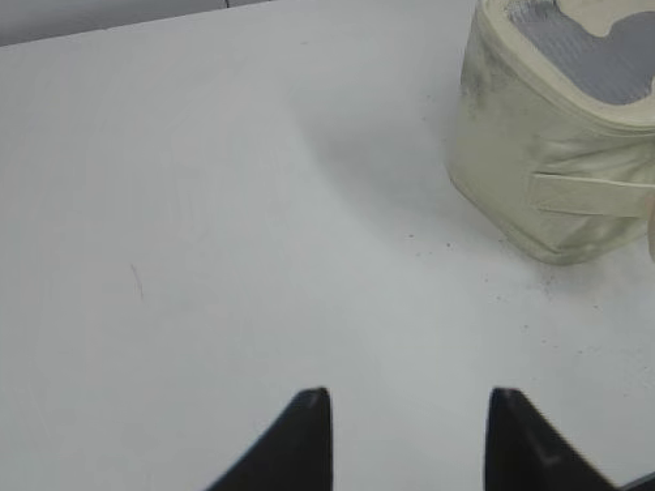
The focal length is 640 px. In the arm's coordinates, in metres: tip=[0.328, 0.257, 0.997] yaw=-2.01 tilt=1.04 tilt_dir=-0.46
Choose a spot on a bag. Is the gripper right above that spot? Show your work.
Bag: at (612, 84)
Spot straight below the gripper: below the picture
Offset right in the picture ≈ 0.124 m
Offset up in the picture ≈ 0.257 m
Picture right, in the arm's axes = (cos(yaw), sin(yaw)) = (cos(-2.01), sin(-2.01)) = (-0.425, -0.905)
Picture up, in the arm's axes = (-sin(yaw), cos(yaw)) = (0.905, -0.425)
Move = offset right × picture right + offset up × picture up = 0.124 × (-0.425, -0.905) + 0.257 × (0.905, -0.425) = (0.180, -0.221) m
Target = tip + move = (0.328, 0.257) + (0.180, -0.221) = (0.508, 0.036) m
Distance to move = √(0.180² + (-0.221)²) = 0.285 m
Lined up (within 0.02 m)? 0.285 ≥ 0.02, so no
